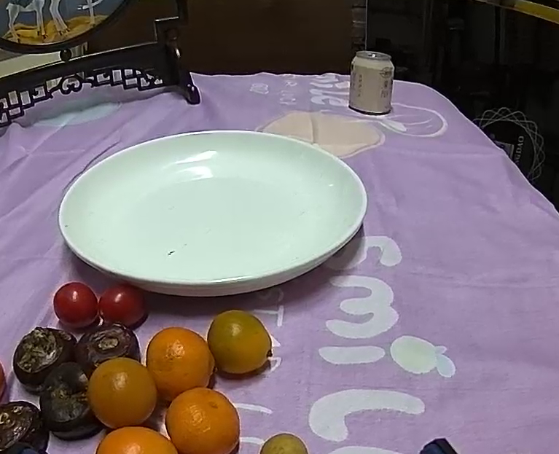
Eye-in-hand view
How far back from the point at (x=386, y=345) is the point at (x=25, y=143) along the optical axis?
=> 30.9 centimeters.
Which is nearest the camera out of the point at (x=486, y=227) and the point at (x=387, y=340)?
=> The point at (x=387, y=340).
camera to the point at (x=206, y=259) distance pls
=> 33.5 centimeters.
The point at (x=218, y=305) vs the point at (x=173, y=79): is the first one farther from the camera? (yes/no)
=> No.
